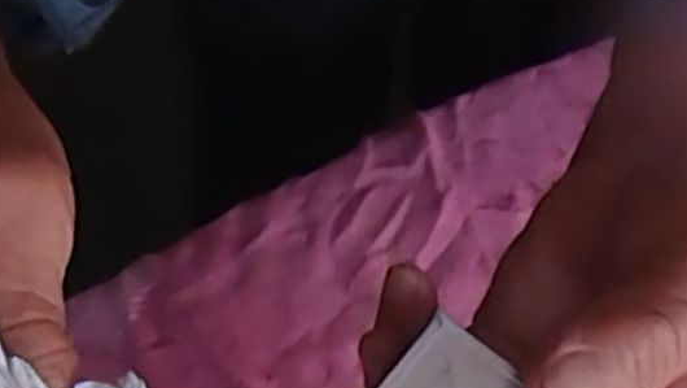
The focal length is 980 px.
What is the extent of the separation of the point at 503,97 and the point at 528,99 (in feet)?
0.05

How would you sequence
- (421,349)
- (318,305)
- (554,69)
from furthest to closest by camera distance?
(554,69) > (318,305) > (421,349)

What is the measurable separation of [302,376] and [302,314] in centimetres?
3.1

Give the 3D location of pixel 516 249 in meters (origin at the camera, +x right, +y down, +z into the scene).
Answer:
(0.052, 0.018, 0.302)

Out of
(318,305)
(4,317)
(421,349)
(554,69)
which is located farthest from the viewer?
(554,69)

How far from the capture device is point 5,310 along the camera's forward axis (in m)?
0.19

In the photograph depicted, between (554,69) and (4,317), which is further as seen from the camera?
(554,69)

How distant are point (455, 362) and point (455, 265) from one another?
25.6 centimetres

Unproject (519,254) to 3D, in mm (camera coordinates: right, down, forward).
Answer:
(53, 19, 300)

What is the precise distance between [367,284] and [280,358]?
0.06m

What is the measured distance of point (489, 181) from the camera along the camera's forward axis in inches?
20.21

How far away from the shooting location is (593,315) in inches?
9.22

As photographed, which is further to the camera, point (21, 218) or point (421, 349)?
point (421, 349)

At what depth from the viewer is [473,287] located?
480mm

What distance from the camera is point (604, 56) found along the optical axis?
1.855ft

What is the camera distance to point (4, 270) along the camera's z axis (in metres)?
0.20

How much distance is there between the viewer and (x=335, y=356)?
461 mm

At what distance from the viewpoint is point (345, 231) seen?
0.49 meters

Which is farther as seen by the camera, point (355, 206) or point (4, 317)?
point (355, 206)

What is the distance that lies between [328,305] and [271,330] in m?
0.03

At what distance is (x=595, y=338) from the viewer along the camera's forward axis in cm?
22.9

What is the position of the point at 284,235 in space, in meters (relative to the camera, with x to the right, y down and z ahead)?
(-0.030, 0.021, 0.489)

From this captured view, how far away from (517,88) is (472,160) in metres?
0.06
